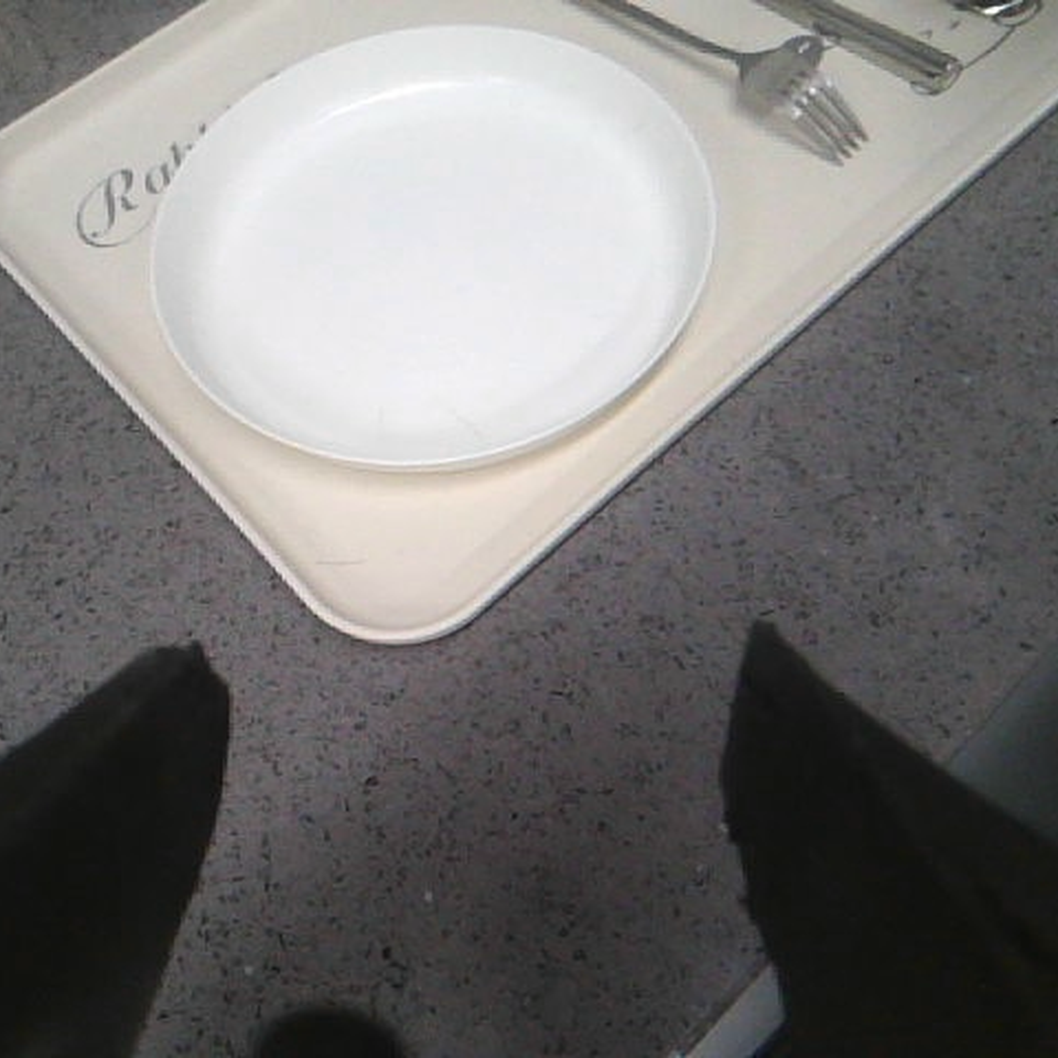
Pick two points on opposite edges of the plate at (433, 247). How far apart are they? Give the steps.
True span: about 18.2 cm
Opposite edges: (153, 247), (710, 247)
Span in the image = 710 - 153 = 557 px
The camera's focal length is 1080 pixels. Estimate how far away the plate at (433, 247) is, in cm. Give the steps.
Depth = focal length * true span / span in the image = 1080 * 18.2 / 557 = 35.3 cm
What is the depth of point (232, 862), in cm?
28.0
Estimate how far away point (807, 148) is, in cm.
37.6
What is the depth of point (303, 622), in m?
0.310
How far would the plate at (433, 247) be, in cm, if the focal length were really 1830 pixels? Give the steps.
Depth = focal length * true span / span in the image = 1830 * 18.2 / 557 = 59.8 cm
